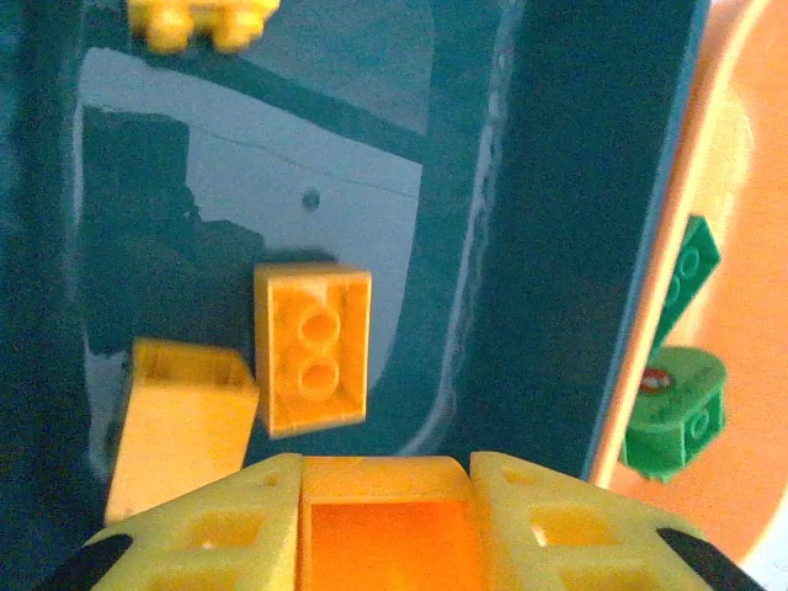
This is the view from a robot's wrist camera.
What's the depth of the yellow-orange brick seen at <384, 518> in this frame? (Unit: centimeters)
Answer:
Roughly 8.6 centimeters from the viewpoint.
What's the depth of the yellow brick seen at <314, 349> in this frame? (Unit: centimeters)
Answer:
Roughly 14.5 centimeters from the viewpoint.
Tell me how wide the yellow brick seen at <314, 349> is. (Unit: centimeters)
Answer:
The yellow brick seen at <314, 349>: about 3.3 centimeters.
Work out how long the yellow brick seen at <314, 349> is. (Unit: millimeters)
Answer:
Best guess, 51 millimeters.
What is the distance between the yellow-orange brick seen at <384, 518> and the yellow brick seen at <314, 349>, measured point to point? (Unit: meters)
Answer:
Somewhere around 0.067 meters.
